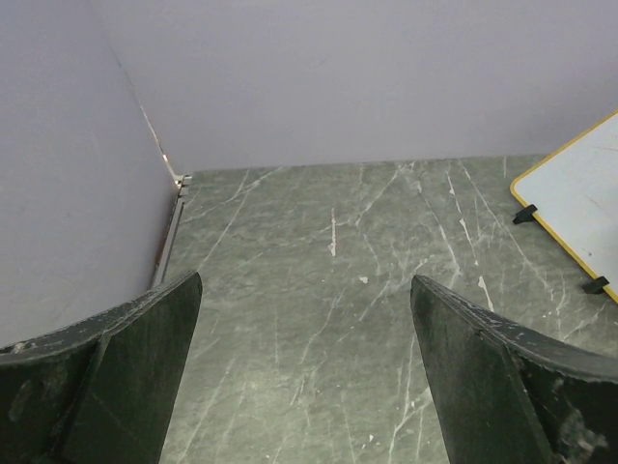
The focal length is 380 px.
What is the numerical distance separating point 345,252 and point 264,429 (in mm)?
287

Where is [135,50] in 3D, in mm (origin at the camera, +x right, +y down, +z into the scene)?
(-267, -284, 579)

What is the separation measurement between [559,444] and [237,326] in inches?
20.60

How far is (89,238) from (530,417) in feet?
1.739

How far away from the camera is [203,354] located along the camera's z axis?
0.531 m

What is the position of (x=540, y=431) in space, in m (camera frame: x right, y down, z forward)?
(0.041, 0.035, 0.066)

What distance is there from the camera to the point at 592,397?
5.4 cm

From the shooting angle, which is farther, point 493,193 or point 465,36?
point 493,193

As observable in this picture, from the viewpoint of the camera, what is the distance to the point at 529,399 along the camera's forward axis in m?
0.070

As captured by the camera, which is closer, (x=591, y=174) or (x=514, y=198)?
(x=591, y=174)

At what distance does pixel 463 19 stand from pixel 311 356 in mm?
527

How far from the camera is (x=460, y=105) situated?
655 mm

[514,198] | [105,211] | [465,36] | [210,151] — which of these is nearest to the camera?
[105,211]

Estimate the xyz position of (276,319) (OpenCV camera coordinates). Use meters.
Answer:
(-0.046, 0.125, 0.557)

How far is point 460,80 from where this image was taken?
61.8 centimetres

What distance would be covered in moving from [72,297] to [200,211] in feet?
0.951

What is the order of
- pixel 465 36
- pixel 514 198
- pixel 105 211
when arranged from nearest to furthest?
pixel 105 211, pixel 465 36, pixel 514 198

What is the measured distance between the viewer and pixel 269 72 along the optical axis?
2.002ft

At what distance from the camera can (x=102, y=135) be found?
532 millimetres

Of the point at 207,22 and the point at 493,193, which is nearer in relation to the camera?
the point at 207,22

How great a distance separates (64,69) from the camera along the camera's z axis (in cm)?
45.8

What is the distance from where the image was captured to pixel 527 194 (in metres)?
0.626

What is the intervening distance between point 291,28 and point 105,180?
0.347 meters
